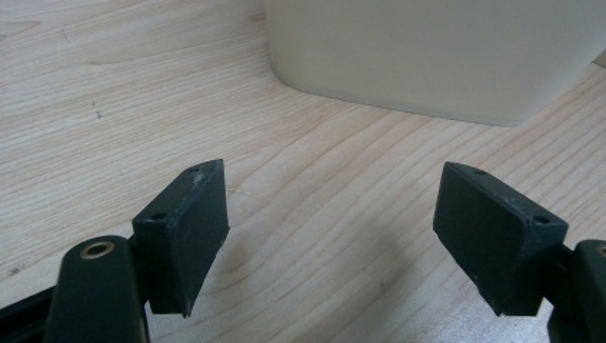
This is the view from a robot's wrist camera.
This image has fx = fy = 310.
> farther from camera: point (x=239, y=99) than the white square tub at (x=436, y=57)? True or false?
True
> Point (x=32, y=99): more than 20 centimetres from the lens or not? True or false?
False
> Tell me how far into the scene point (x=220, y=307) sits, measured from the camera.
10.0 centimetres
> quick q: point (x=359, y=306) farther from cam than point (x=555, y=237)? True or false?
True
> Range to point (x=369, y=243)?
11.4 centimetres
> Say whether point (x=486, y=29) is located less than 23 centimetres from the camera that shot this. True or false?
True
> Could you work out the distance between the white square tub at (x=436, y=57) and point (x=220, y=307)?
12.3 centimetres
